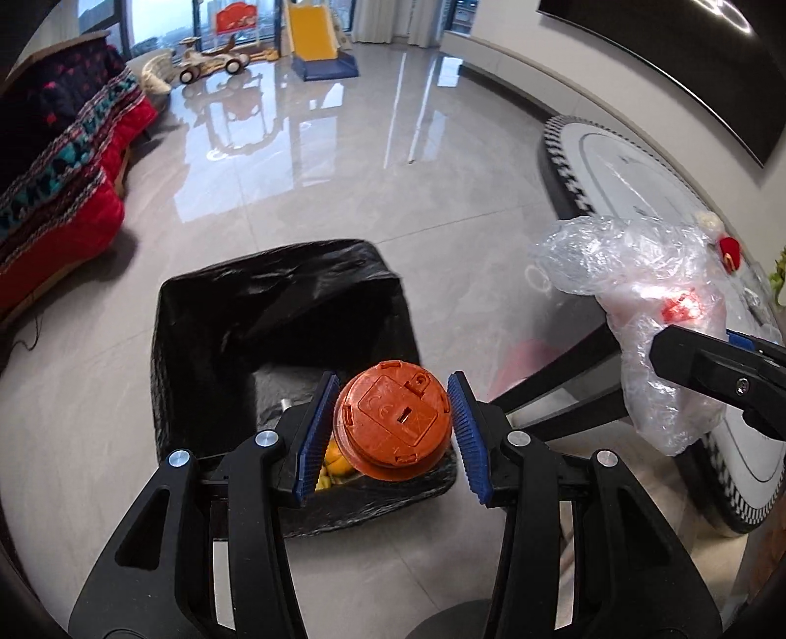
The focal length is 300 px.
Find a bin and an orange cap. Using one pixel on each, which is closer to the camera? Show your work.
Bin: pixel (207, 315), depth ≈ 39.0 cm
Orange cap: pixel (393, 419), depth ≈ 8.9 cm
Depths: 8.9 < 39.0
Closer to the camera: orange cap
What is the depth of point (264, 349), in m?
0.461
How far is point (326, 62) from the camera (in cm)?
145.6
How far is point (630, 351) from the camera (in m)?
0.083
